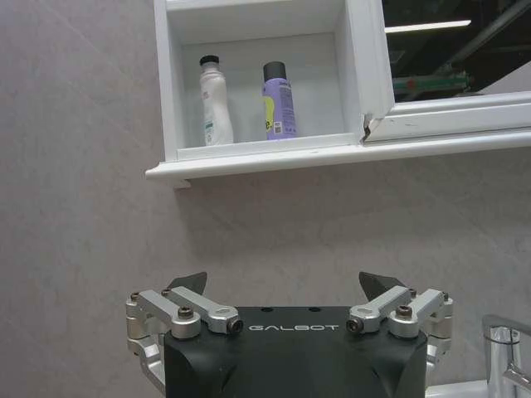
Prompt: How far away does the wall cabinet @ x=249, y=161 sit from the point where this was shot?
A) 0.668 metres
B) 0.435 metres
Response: B

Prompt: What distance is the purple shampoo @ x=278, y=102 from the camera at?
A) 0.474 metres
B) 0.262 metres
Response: A

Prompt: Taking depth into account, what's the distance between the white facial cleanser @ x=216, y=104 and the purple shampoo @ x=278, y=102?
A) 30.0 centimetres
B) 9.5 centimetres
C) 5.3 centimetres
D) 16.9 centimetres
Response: B

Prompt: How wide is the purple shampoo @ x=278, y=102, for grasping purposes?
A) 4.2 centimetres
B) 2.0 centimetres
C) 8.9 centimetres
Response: A

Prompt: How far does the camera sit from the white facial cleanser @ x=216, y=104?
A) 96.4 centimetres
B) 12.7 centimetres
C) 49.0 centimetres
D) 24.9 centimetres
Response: C

